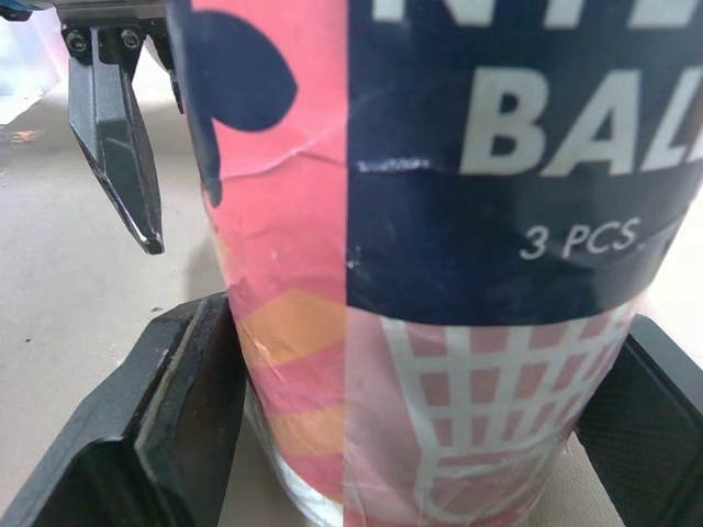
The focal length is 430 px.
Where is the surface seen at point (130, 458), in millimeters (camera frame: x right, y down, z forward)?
(-29, 25, 54)

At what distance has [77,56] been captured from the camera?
11.6cm

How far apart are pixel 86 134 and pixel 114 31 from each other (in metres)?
0.035

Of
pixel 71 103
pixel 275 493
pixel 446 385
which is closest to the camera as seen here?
pixel 446 385

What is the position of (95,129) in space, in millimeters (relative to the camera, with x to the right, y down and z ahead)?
(-67, -35, 109)

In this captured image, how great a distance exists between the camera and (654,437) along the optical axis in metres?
0.061

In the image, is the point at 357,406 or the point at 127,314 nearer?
the point at 357,406

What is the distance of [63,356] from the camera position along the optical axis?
0.108 meters

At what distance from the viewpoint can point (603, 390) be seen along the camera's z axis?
0.234ft

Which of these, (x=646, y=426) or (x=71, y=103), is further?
(x=71, y=103)

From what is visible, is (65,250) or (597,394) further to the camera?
(65,250)

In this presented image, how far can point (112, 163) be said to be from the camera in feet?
0.358

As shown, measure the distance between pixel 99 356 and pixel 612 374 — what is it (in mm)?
115

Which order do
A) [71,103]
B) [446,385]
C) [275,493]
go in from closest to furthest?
[446,385]
[275,493]
[71,103]

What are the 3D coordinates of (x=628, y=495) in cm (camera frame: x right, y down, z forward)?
(4.3, 3.6, 6.6)

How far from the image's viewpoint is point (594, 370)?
0.192 feet

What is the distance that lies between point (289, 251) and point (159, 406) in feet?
0.093

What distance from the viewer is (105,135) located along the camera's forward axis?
0.361 ft

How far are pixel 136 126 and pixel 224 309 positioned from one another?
72 mm

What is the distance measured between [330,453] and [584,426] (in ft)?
0.156

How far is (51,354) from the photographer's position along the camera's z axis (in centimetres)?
10.8

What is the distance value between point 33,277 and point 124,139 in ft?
0.191

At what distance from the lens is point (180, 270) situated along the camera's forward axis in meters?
0.138
